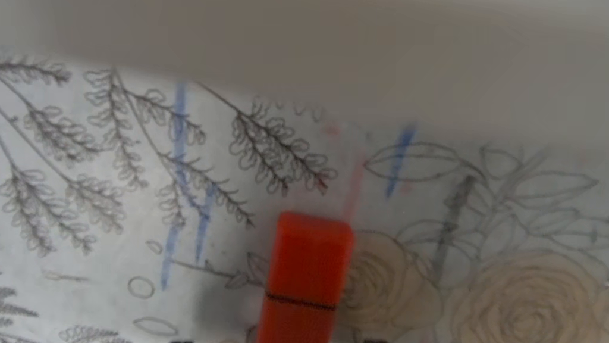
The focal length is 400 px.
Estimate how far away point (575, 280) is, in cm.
9.5
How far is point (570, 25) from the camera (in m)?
0.079
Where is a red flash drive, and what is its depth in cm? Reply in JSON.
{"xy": [311, 243], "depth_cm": 8.7}
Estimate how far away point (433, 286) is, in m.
0.097
